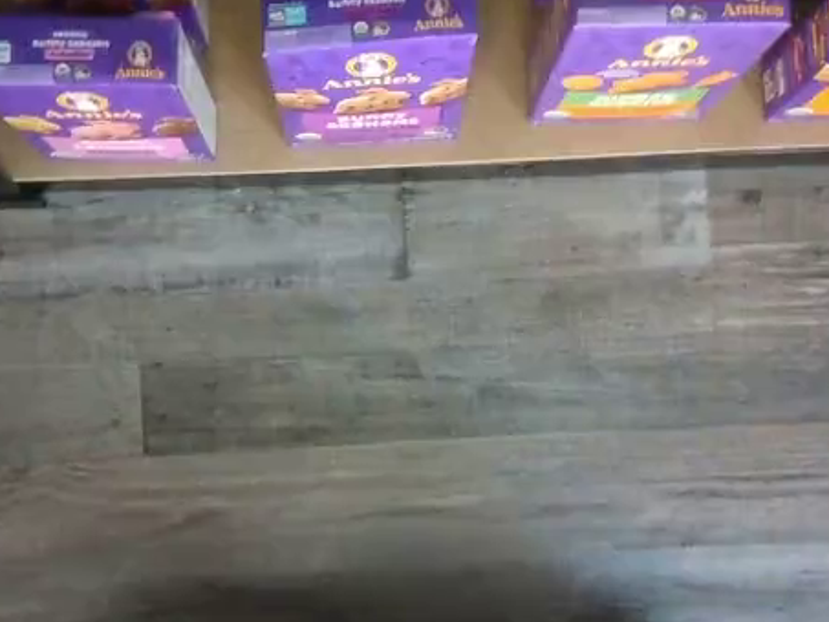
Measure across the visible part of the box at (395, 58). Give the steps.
Physical span ≈ 13.7 cm
Opposite edges: (268, 66), (473, 54)
Apparent span = √((473 - 268)² + (66 - 54)²) = 205 px
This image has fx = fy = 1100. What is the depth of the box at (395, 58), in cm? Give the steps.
Distance = focal length × physical span / apparent span = 1100 × 13.7 / 205 = 73.5 cm
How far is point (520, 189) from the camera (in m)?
0.976
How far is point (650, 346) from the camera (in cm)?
95.6
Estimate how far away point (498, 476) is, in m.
0.949
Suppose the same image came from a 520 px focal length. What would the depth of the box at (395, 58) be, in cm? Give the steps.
Distance = focal length × physical span / apparent span = 520 × 13.7 / 205 = 34.8 cm
